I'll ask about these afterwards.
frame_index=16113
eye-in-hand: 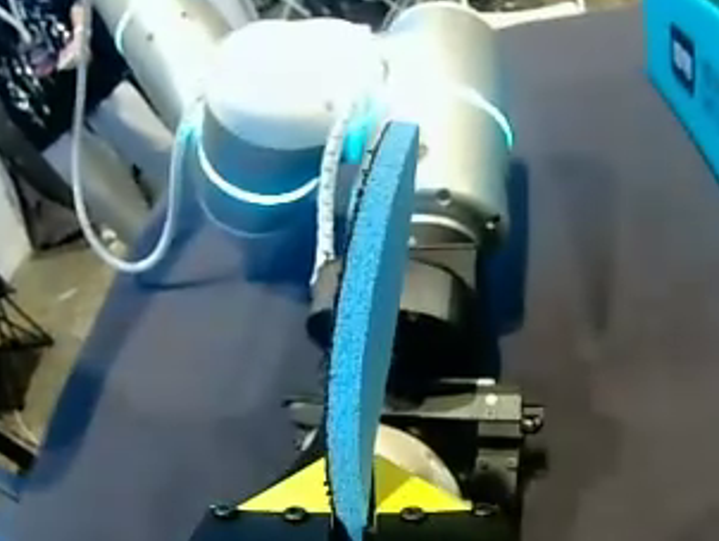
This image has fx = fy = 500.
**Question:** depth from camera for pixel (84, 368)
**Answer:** approx. 46.4 cm

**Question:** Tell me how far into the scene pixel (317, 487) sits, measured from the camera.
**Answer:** approx. 9.9 cm

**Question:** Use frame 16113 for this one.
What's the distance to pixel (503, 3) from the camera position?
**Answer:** approx. 266.7 cm

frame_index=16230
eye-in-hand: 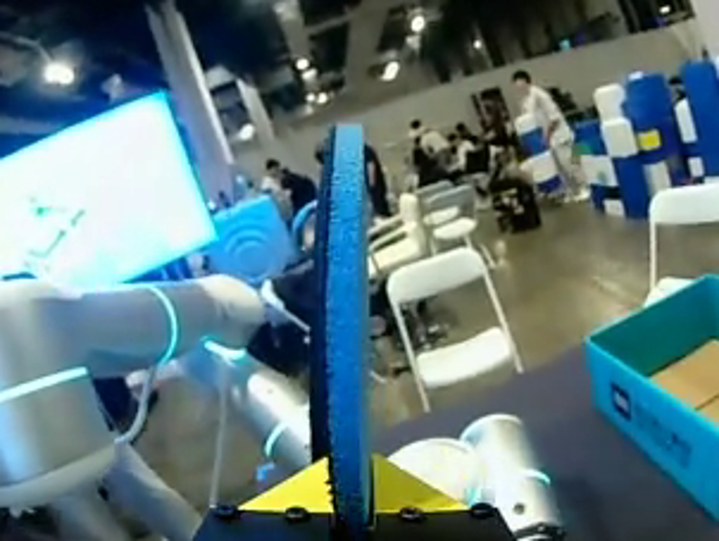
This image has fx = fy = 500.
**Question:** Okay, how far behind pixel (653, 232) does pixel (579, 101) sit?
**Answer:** approx. 419.5 cm

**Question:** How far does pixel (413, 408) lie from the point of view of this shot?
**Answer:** approx. 264.4 cm

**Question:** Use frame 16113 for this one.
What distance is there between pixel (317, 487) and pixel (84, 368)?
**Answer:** approx. 46.4 cm

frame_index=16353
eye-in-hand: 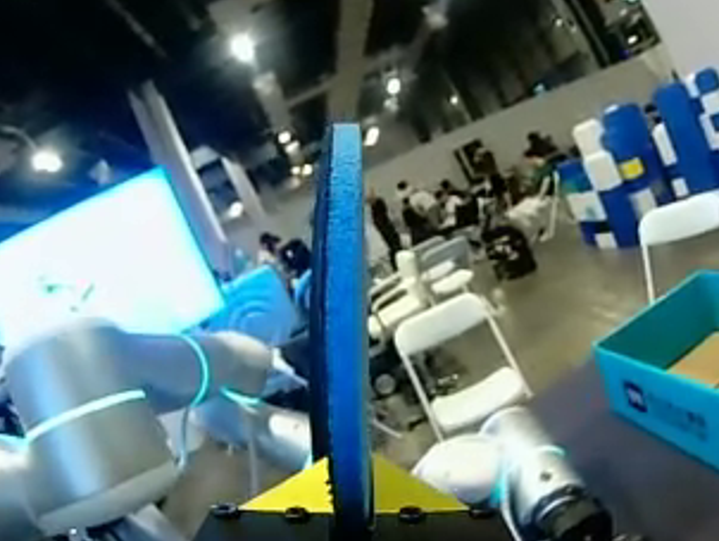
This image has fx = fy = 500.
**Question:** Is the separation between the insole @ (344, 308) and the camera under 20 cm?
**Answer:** yes

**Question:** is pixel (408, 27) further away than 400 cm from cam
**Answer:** yes

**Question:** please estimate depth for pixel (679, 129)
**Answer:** approx. 324.0 cm

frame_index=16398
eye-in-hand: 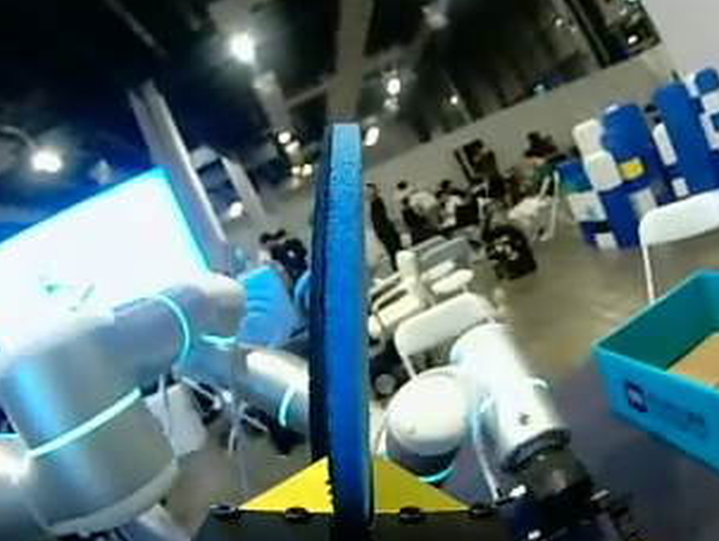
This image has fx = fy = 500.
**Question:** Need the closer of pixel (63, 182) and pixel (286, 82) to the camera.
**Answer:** pixel (63, 182)

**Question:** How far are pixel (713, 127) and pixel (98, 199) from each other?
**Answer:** approx. 390.8 cm

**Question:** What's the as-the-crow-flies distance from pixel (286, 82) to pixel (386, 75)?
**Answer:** approx. 142.4 cm

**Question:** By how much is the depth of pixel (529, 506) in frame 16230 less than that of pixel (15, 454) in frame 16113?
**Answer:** 55.3 cm

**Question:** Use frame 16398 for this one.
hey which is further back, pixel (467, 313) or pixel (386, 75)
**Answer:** pixel (386, 75)

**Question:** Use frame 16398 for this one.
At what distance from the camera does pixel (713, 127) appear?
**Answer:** approx. 294.0 cm

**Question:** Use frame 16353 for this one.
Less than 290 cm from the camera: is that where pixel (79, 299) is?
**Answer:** yes

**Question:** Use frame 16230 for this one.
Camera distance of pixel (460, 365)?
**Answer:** approx. 192.8 cm

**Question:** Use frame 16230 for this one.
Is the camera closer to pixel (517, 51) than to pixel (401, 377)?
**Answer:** no

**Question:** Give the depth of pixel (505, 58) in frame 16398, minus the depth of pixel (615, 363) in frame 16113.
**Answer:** 629.9 cm

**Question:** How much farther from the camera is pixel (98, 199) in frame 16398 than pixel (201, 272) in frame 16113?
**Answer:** 127.1 cm

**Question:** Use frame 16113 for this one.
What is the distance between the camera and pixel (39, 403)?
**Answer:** approx. 169.6 cm

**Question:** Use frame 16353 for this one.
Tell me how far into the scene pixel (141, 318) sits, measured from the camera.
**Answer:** approx. 182.8 cm

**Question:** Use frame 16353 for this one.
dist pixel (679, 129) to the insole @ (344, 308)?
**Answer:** approx. 418.0 cm

